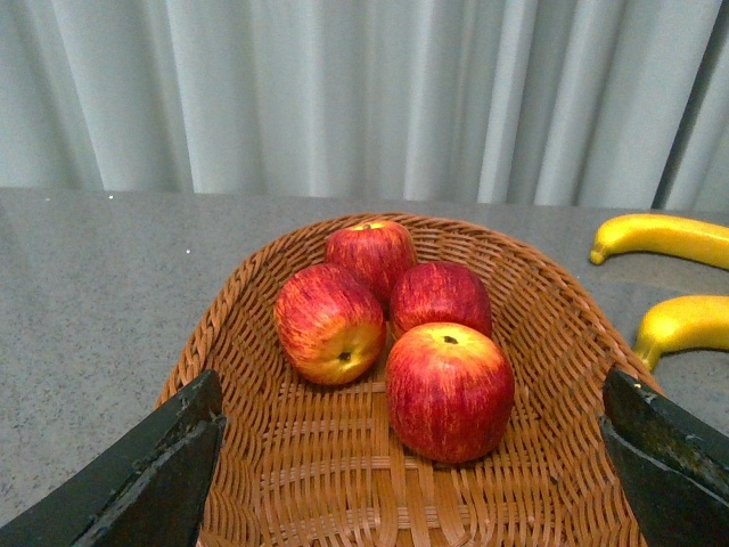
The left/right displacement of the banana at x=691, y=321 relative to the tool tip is 24 cm to the right.
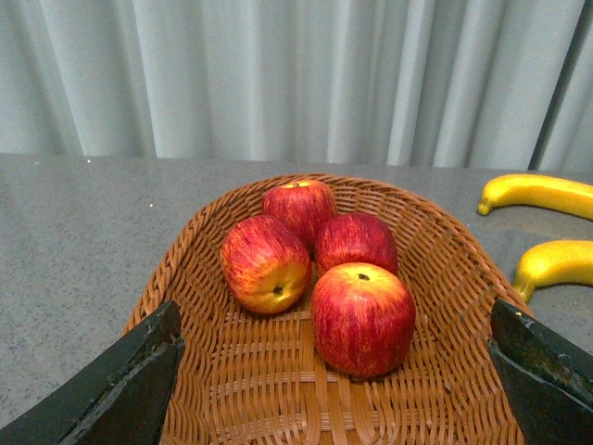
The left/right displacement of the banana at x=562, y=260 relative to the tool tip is 24 cm to the right.
